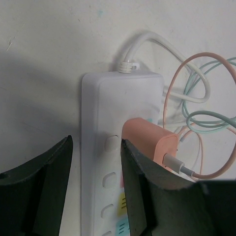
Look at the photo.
Estimate how far from the lens the spot at pixel (232, 82) is. (in inches) Leave out the unit. Answer: 15.8
Estimate how far from the lens the bare worktop seen at (21, 73) is. (in inches) Leave out the unit. Answer: 5.5
Estimate how far from the lens the spot at pixel (123, 131) is. (in inches) Leave out the unit. Answer: 7.0
Estimate how far from the lens the spot at pixel (26, 61) is. (in inches) Leave out the unit. Answer: 5.5
Estimate how far from the lens the spot at pixel (109, 139) is. (in inches) Leave out the unit. Answer: 6.8
Estimate how far from the lens the spot at pixel (96, 132) is. (in inches) Leave out the unit. Answer: 6.4
Checking: how far is the spot at pixel (13, 174) from my camera right now? (in inches) Leave out the unit. Answer: 2.9
